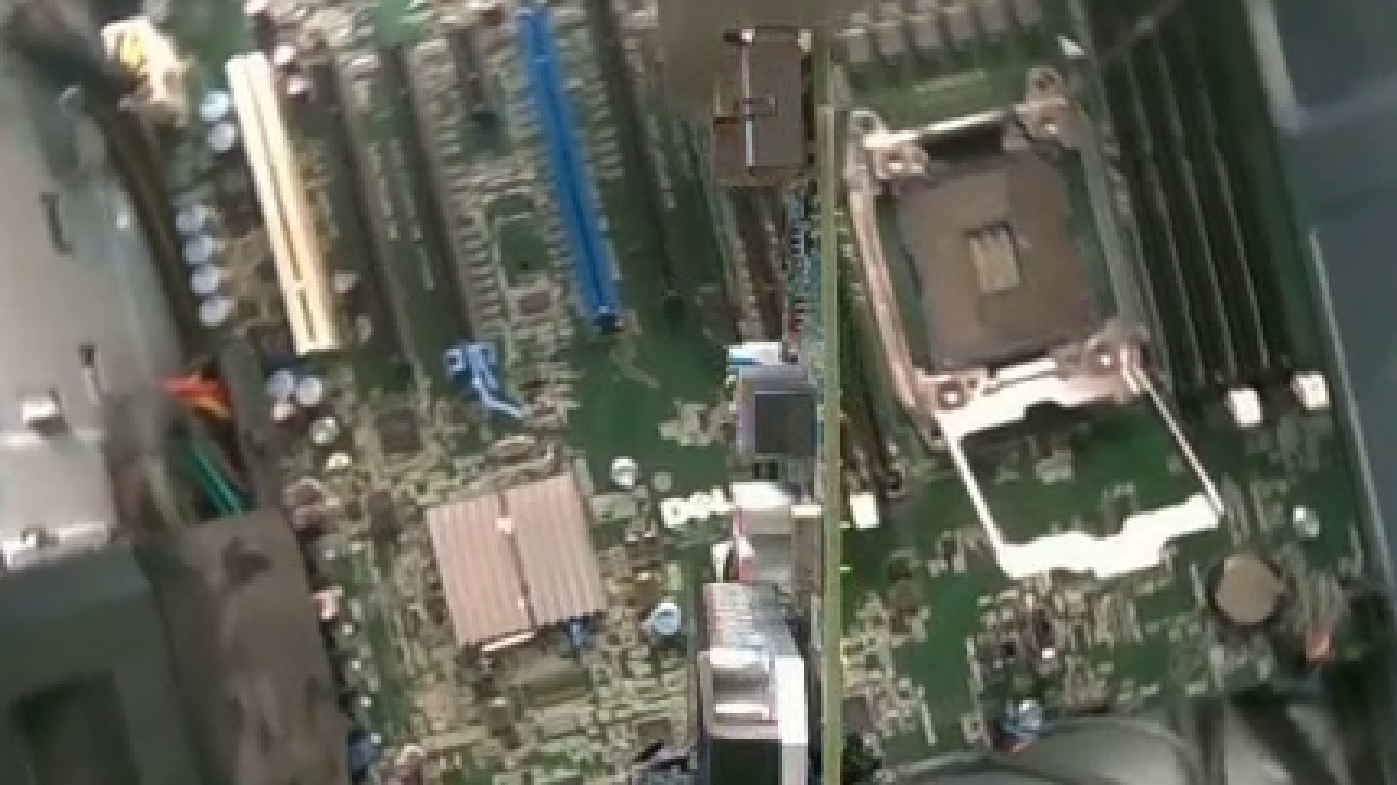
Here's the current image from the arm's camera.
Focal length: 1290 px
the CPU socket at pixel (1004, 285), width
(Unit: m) Close to 0.079m.
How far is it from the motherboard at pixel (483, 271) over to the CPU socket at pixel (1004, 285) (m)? I'd say 0.154m.
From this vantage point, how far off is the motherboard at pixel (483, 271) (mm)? Around 377mm.
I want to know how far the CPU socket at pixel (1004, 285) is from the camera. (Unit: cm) It's 38.0cm away.
